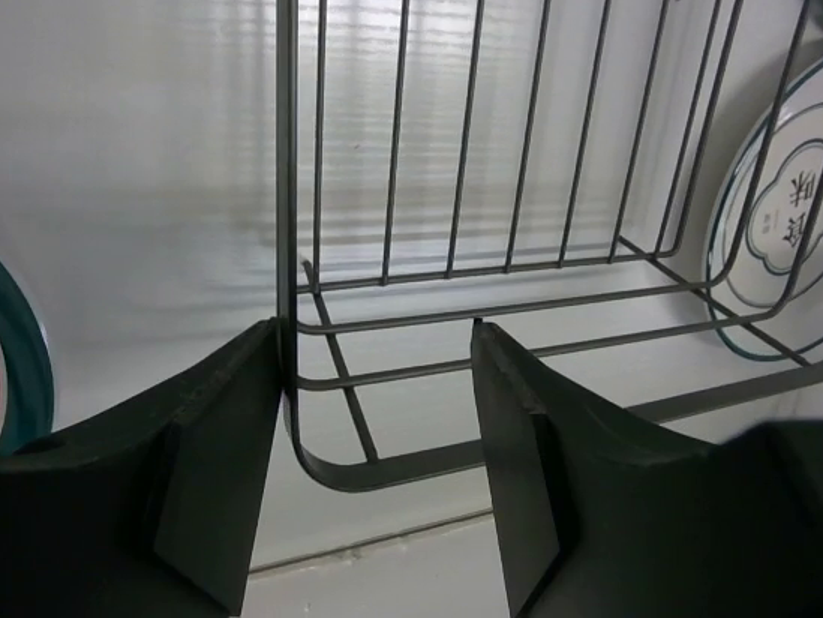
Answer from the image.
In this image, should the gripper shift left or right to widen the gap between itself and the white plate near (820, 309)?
Left.
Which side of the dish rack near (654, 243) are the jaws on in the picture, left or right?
Left.
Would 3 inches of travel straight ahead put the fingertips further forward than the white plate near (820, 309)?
No.
